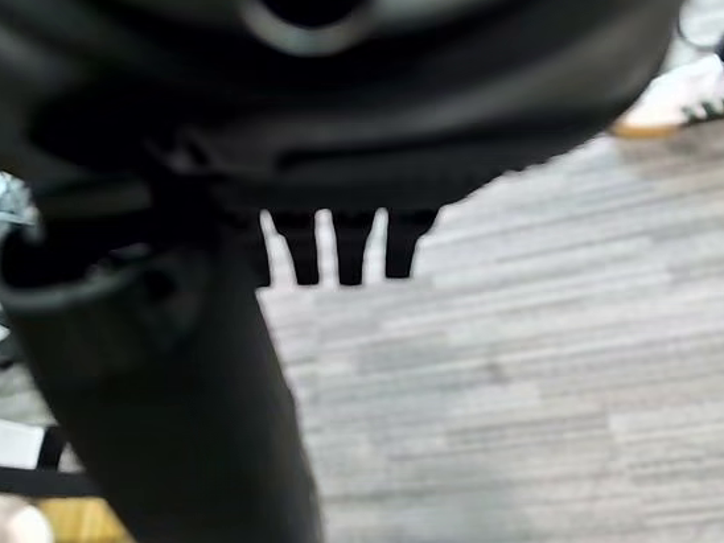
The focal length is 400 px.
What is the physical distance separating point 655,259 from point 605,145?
0.714 feet

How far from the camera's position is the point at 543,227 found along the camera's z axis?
646 mm

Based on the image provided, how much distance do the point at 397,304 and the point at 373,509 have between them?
0.968 ft

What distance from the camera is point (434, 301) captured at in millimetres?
634

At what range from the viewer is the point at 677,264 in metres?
0.571

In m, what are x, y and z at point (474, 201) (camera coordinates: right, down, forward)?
(0.196, -0.121, 0.700)

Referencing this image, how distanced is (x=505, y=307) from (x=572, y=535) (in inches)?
11.60

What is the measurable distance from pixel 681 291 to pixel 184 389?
67.8cm

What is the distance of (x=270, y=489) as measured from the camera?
0.079m

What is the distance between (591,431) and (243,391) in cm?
56.3

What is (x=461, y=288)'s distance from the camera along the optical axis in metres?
0.634

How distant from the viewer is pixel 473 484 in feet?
1.650

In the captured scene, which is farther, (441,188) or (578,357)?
(578,357)

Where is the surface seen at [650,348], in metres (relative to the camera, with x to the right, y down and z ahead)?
(0.381, 0.102, 0.532)

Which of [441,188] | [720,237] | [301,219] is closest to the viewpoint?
[441,188]

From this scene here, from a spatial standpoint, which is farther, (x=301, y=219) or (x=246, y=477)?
(x=301, y=219)

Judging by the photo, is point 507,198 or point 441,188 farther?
point 507,198

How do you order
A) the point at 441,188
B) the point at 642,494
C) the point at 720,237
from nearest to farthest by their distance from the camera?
the point at 441,188
the point at 642,494
the point at 720,237

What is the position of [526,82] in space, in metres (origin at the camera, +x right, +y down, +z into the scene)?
(0.020, -0.023, 0.050)

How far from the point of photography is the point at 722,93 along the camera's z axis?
662mm

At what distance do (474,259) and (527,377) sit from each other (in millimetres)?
199

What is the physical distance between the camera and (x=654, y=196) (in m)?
0.623

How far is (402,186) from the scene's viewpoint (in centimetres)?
6.5
